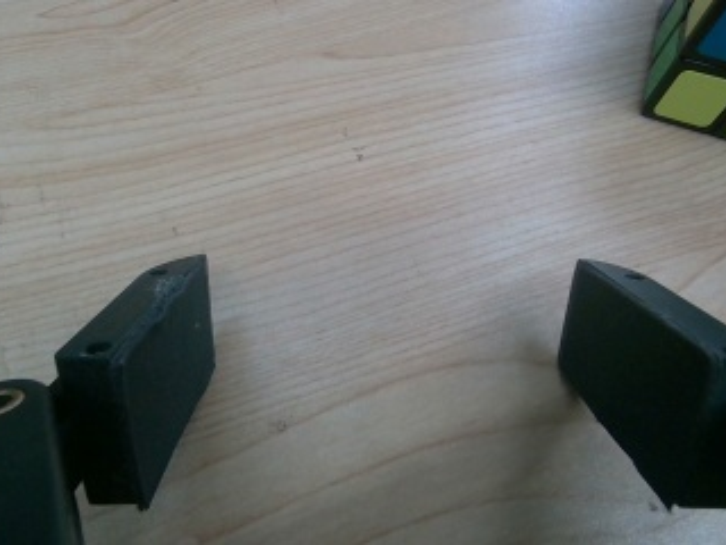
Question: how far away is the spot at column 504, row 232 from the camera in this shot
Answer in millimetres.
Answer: Close to 119 mm.

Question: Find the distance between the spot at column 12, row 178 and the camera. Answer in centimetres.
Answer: Estimated at 12.1 cm.

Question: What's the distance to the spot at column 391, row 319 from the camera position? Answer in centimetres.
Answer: Around 10.7 cm.

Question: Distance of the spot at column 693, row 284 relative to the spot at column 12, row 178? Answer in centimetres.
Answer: 16.7 cm or so.

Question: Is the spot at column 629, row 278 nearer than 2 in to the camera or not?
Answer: No

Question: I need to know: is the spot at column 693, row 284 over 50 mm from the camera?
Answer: Yes

